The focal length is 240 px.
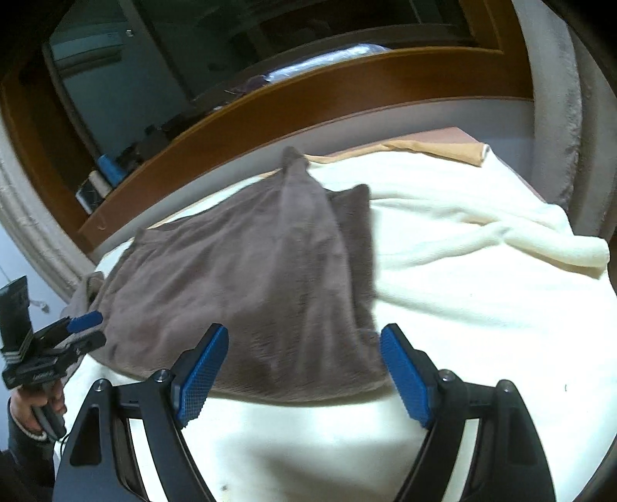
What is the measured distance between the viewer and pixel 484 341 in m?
0.119

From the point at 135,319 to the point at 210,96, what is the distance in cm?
47.7

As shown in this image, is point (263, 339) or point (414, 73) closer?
point (263, 339)

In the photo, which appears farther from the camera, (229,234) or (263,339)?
(229,234)

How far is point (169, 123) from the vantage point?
1.323ft

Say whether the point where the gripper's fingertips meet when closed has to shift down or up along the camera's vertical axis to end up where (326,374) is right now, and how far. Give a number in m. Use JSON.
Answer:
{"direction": "down", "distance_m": 0.030}

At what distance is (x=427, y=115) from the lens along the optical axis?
0.337 metres

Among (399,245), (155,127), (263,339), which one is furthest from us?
(155,127)

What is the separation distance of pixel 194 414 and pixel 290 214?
169 millimetres

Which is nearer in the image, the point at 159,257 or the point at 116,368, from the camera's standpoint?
the point at 116,368

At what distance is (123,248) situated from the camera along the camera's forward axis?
1.798 feet

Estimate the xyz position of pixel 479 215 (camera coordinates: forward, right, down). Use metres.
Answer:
(0.179, 0.168, -0.045)

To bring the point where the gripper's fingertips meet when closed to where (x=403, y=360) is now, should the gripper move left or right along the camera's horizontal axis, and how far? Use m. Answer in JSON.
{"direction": "right", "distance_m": 0.039}

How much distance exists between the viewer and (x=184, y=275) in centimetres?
23.7

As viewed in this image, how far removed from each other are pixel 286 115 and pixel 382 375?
0.427 meters

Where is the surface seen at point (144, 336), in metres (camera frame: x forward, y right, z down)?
(0.196, -0.168, 0.078)

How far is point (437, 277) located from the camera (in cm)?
16.9

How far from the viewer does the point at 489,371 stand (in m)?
0.104

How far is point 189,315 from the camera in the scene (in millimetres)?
191

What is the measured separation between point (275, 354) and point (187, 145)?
47.3cm

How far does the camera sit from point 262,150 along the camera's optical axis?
428mm

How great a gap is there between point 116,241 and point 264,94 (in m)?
0.728

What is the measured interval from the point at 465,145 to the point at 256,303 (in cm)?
33.8

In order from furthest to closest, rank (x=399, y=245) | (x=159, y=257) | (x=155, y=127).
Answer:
1. (x=155, y=127)
2. (x=159, y=257)
3. (x=399, y=245)

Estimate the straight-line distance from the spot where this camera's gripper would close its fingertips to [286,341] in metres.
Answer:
0.029

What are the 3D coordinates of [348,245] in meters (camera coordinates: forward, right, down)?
(0.192, 0.035, -0.013)

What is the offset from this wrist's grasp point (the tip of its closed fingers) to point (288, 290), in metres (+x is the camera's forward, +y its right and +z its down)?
(0.037, -0.013, -0.016)
